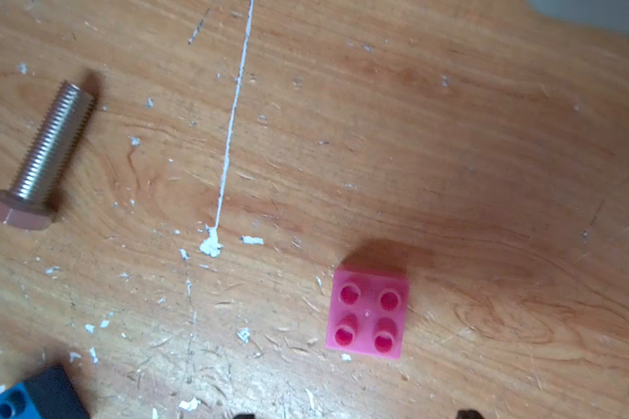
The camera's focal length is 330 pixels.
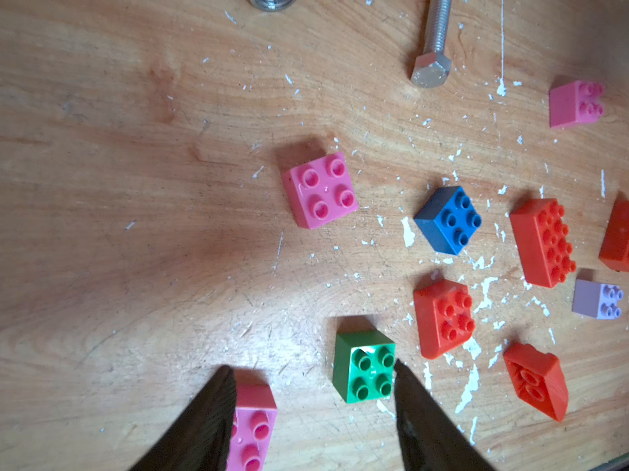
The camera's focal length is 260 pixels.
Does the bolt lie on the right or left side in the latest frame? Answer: right
